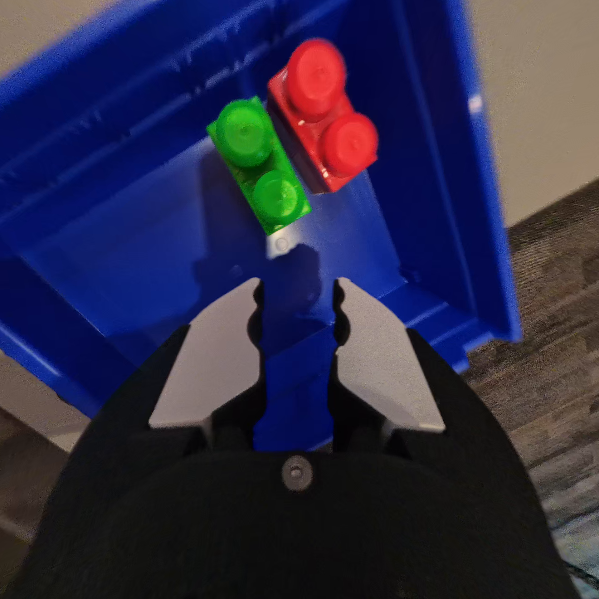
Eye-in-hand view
(1) How much more depth does pixel (531, 223) have than the red two-stud block at (324, 116)?
A. 600 mm
B. 921 mm
Solution: B.
(2) I'm trying to figure out if pixel (448, 360) or pixel (541, 221) is closer to the camera. Which?
A. pixel (448, 360)
B. pixel (541, 221)
Solution: A.
(3) what is distance of the blue bin at (97, 136) to the camera
A. 26 mm
B. 56 mm
C. 121 mm
D. 263 mm
Solution: C.
(4) Say the depth of pixel (204, 71).
A. 119 mm
B. 223 mm
C. 775 mm
D. 415 mm
Solution: A.
(5) Straight-line distance, the blue bin at (97, 136) to the red two-stud block at (324, 116)?
A. 242 mm
B. 24 mm
C. 51 mm
D. 111 mm
Solution: D.
(6) If you measured straight from pixel (204, 71) to pixel (448, 360) with a ruler, what would you get?
A. 208 mm
B. 522 mm
C. 329 mm
D. 826 mm
Solution: A.
